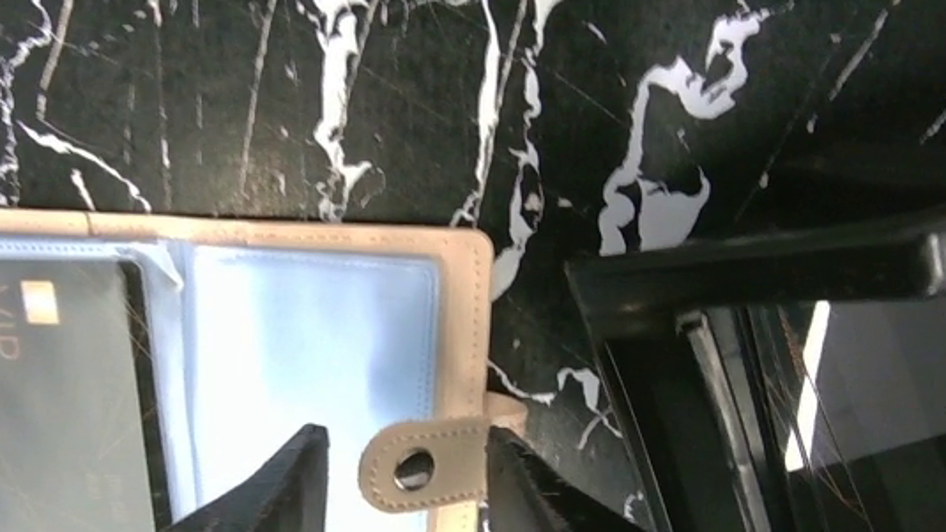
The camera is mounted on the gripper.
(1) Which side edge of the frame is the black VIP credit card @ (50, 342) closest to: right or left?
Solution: left
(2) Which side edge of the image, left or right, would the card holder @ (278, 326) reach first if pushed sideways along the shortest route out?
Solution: left
